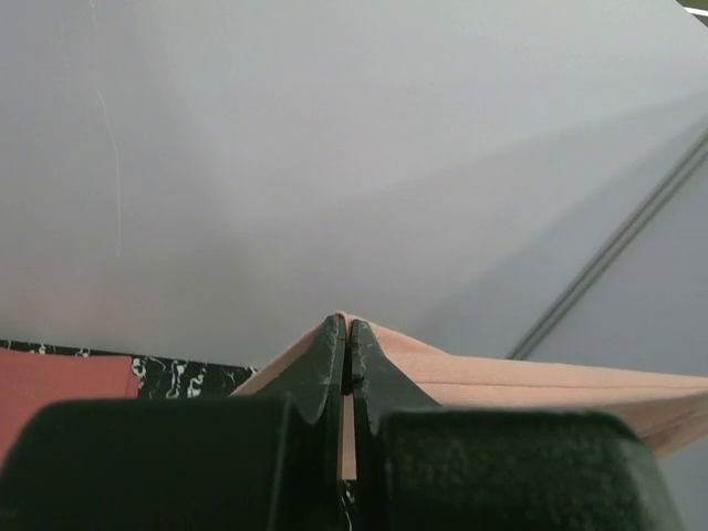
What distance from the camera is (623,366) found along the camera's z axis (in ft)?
3.018

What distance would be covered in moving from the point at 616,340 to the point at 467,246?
0.407 metres

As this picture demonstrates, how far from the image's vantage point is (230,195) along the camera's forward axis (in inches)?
26.75

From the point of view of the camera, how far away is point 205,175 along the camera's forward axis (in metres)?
0.650

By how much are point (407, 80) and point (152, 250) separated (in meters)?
0.487

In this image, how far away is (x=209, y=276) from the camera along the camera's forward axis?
0.765 m

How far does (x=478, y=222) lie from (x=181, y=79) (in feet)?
1.878

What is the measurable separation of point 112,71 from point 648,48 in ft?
2.696

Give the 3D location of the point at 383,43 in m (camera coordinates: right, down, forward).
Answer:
(0.039, -0.315, 0.597)

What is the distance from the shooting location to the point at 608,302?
970mm

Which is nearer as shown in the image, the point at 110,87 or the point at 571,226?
the point at 110,87

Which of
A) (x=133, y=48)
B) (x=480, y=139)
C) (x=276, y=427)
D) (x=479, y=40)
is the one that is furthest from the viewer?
(x=480, y=139)

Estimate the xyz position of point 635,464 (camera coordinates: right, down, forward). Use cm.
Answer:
(2.0, 1.4, 3.1)

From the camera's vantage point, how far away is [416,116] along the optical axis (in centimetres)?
67.8

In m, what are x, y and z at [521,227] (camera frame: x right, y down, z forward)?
(0.341, -0.087, 0.884)

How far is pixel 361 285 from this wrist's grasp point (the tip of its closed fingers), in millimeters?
724

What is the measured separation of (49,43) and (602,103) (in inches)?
32.88

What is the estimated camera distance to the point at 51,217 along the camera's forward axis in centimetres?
63.0

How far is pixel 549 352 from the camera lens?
3.538ft

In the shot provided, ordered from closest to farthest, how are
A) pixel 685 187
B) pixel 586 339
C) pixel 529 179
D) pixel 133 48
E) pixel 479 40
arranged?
pixel 133 48 < pixel 479 40 < pixel 529 179 < pixel 685 187 < pixel 586 339

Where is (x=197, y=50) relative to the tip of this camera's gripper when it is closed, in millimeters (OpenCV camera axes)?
(-200, -299, 396)

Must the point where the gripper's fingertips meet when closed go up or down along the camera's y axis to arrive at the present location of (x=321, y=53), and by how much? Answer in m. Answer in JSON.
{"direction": "up", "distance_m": 0.314}

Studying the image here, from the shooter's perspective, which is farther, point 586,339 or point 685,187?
point 586,339

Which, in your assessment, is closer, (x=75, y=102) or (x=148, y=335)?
(x=75, y=102)

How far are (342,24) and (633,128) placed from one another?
593mm

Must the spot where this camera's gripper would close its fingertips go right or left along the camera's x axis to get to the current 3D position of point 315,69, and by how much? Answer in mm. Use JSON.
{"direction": "left", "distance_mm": 53}

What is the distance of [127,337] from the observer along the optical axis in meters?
0.806
